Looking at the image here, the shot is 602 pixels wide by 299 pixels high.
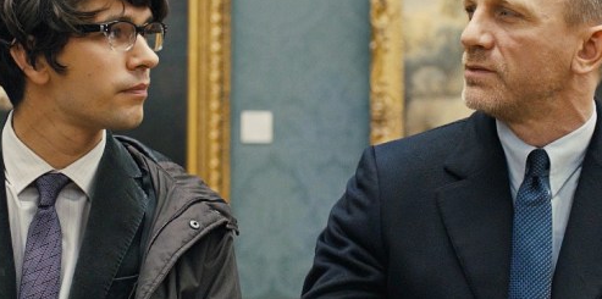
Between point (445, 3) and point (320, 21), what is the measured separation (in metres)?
0.56

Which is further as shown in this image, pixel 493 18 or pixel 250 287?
pixel 250 287

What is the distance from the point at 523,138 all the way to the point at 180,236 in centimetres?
87

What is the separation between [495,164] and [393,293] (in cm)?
40

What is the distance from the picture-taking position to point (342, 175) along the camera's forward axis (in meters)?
5.35

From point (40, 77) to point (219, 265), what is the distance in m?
0.63

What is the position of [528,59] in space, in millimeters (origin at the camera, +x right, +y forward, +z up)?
(541, 2793, 215)

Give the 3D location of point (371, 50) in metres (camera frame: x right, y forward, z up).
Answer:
(0.32, 5.22, 0.44)

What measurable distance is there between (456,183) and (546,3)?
0.49 m

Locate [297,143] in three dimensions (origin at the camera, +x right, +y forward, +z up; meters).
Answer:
(-0.02, 5.33, 0.03)

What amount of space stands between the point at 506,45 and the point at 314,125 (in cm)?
258

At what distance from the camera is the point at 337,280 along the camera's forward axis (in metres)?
2.82

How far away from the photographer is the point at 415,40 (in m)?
5.21

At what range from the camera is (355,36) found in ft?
17.4

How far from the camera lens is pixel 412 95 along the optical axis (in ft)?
17.1

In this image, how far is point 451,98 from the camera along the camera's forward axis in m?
5.23

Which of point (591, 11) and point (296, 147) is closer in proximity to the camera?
point (591, 11)

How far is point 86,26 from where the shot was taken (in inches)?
109

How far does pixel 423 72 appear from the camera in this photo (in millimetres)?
5219

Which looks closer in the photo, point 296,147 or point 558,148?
point 558,148

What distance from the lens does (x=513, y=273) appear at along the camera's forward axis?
8.99 ft
